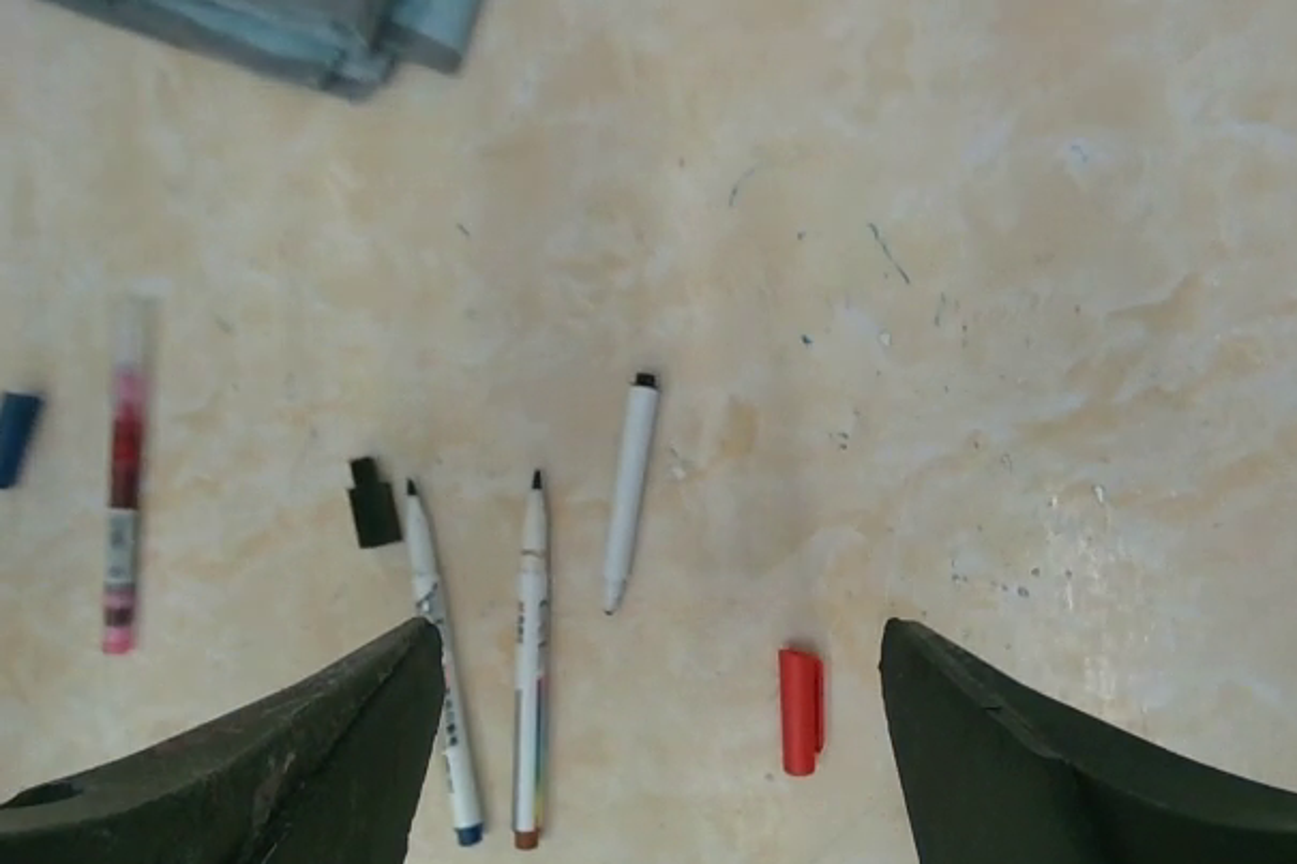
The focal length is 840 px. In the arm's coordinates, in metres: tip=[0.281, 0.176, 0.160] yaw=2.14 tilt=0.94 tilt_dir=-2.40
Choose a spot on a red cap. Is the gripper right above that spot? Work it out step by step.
Red cap: at (802, 669)
Going straight down, the gripper lands at: (766, 598)
Error right in the picture ≈ 0.013 m
Error up in the picture ≈ -0.023 m
Picture right, in the arm's axes = (cos(yaw), sin(yaw)) = (cos(2.14), sin(2.14)) = (-0.539, 0.842)
Picture up, in the arm's axes = (-sin(yaw), cos(yaw)) = (-0.842, -0.539)
Move = error right × picture right + error up × picture up = 0.013 × (-0.539, 0.842) + (-0.023) × (-0.842, -0.539) = (0.012, 0.023) m
New position = tip + move = (0.281, 0.176) + (0.012, 0.023) = (0.293, 0.199) m
Length of the move = √(0.012² + 0.023²) = 0.026 m
Lined up (within 0.02 m)? 0.026 ≥ 0.02, so no
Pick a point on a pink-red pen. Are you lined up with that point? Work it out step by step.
Pink-red pen: at (136, 311)
Going straight down, the gripper lands at: (766, 598)
Error right in the picture ≈ -0.253 m
Error up in the picture ≈ 0.112 m
Picture right, in the arm's axes = (cos(yaw), sin(yaw)) = (cos(2.14), sin(2.14)) = (-0.539, 0.842)
Picture up, in the arm's axes = (-sin(yaw), cos(yaw)) = (-0.842, -0.539)
Move = error right × picture right + error up × picture up = -0.253 × (-0.539, 0.842) + 0.112 × (-0.842, -0.539) = (0.042, -0.273) m
New position = tip + move = (0.281, 0.176) + (0.042, -0.273) = (0.323, -0.097) m
Length of the move = √(0.042² + (-0.273)²) = 0.276 m
Lined up (within 0.02 m)? 0.276 ≥ 0.02, so no
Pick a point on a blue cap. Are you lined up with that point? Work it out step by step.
Blue cap: at (22, 408)
Going straight down, the gripper lands at: (766, 598)
Error right in the picture ≈ -0.304 m
Error up in the picture ≈ 0.074 m
Picture right, in the arm's axes = (cos(yaw), sin(yaw)) = (cos(2.14), sin(2.14)) = (-0.539, 0.842)
Picture up, in the arm's axes = (-sin(yaw), cos(yaw)) = (-0.842, -0.539)
Move = error right × picture right + error up × picture up = -0.304 × (-0.539, 0.842) + 0.074 × (-0.842, -0.539) = (0.102, -0.296) m
New position = tip + move = (0.281, 0.176) + (0.102, -0.296) = (0.383, -0.120) m
Length of the move = √(0.102² + (-0.296)²) = 0.313 m
Lined up (within 0.02 m)? 0.313 ≥ 0.02, so no
